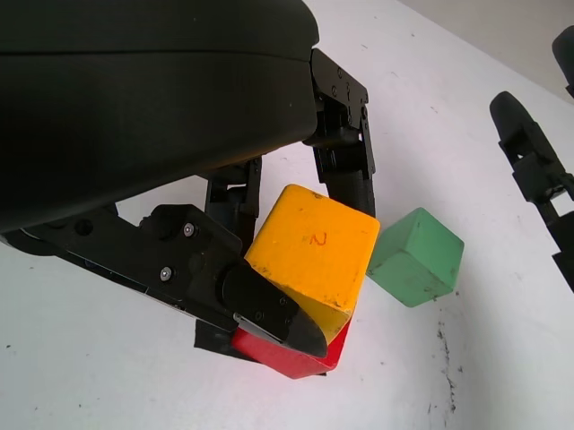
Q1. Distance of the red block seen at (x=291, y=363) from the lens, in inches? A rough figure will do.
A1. 8 inches

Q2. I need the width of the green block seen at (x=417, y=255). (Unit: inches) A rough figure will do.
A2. 3 inches

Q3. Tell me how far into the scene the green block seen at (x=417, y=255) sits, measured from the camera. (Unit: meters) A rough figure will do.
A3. 0.24 meters

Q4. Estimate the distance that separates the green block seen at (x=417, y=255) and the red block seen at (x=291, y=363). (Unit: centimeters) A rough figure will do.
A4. 11 centimeters

